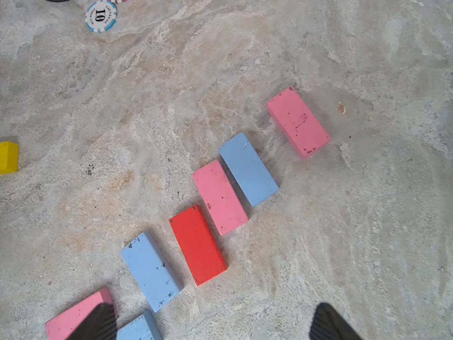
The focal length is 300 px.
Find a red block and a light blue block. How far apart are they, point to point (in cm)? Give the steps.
Red block: at (189, 225), depth ≈ 27.1 cm
Light blue block: at (253, 178), depth ≈ 26.8 cm
Offset across the image ≈ 7.1 cm
Depth offset = 27.1 − 26.8 = 0.3 cm
Total distance = √(offset across the image² + depth offset²) = √(7.1² + 0.3²) = 7.1 cm
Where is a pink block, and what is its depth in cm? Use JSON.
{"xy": [227, 212], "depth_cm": 26.7}
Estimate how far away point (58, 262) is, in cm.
30.0
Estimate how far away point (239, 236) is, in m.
0.274
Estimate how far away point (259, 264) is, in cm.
26.5
